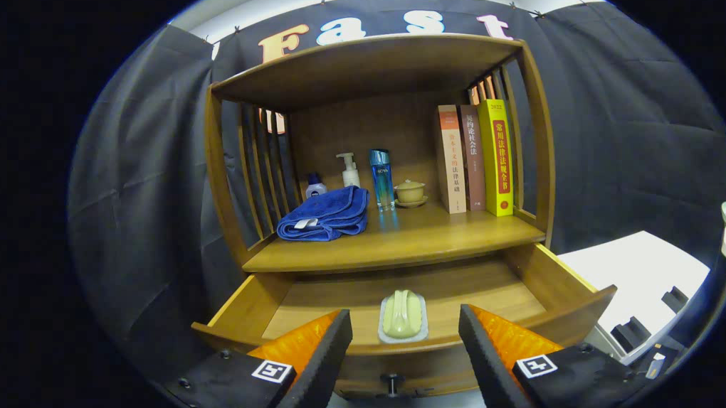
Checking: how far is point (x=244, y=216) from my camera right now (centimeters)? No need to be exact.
105 cm

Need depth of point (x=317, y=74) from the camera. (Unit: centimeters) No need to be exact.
41 cm

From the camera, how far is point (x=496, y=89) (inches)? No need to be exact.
15 in

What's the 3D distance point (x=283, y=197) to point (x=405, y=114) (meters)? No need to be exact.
0.44 m

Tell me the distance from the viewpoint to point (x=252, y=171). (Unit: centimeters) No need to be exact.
52 cm

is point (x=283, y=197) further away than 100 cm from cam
No

